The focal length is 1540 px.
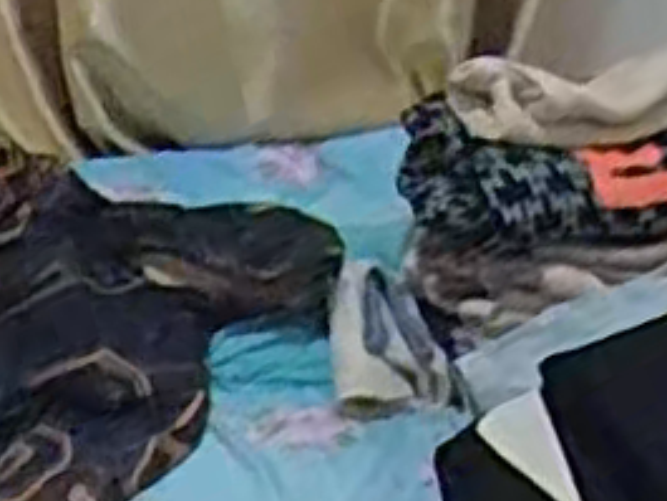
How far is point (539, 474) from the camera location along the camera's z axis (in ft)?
4.537

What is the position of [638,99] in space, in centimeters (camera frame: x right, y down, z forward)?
(33.4, -16.7, 173.4)

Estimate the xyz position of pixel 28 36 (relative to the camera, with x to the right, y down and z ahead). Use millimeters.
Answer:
(-371, -261, 1858)

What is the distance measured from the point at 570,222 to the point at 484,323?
139 mm

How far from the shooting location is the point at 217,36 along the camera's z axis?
194.7 cm

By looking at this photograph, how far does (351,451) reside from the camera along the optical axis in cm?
159.4

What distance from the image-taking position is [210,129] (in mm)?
2008

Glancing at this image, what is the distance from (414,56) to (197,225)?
1.580 ft

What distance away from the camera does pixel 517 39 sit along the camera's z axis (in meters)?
2.041

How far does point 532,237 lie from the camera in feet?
5.122

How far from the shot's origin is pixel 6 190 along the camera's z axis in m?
1.661

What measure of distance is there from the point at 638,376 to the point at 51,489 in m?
0.575

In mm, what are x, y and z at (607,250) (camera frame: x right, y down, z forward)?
(275, 0, 1586)

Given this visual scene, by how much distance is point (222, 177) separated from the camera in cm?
188.3

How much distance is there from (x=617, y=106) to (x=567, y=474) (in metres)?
0.537

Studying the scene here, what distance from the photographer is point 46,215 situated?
1.664 meters
